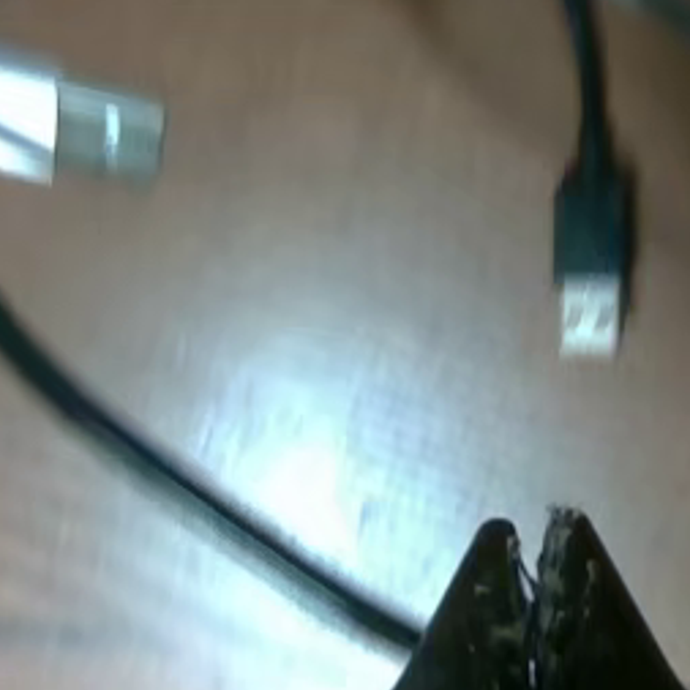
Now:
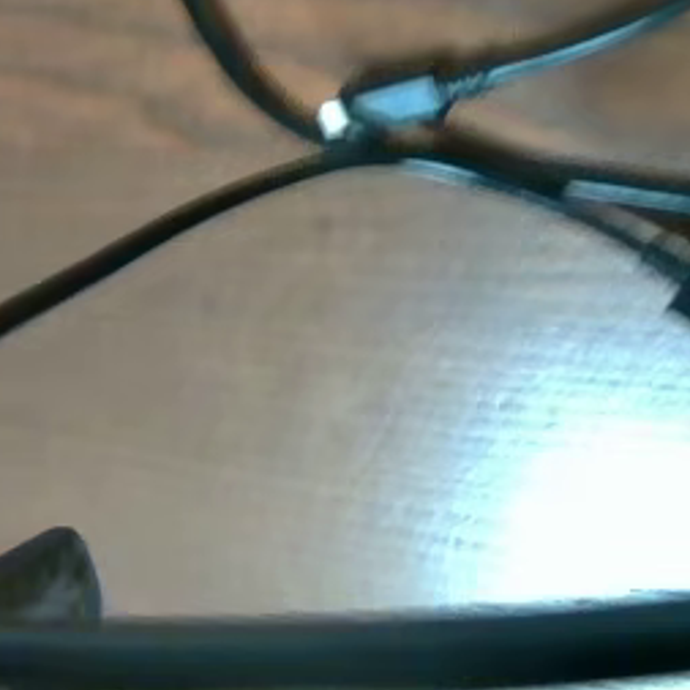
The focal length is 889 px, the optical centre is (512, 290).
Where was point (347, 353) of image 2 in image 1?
[338, 82]
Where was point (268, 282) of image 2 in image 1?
out of view
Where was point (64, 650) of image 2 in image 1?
on the gripper
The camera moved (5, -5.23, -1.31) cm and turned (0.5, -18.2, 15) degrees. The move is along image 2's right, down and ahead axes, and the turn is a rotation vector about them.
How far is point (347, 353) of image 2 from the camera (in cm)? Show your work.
Same point in image 1: (338, 82)
Lens distortion: small
With the camera's turn undone = (338, 82) rotated by (-0.5, 18.2, -15) degrees = (574, 109)
Shift in y = 109 − 353 = -244 px
Pixels from centre = 109 − 290 = -181 px
Depth = (focal length × move down − pixels from centre × move ahead) ÷ shift = (889 × (-5.23) − (-181) × (-1.31)) ÷ (-244) = (-4649.47 − 237.11) ÷ (-244) = -4886.58 ÷ (-244) = 20.0 cm
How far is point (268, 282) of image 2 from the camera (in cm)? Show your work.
Same point in image 1: out of view, so can't triangulate
Depth by eye ≈ 20.3 cm
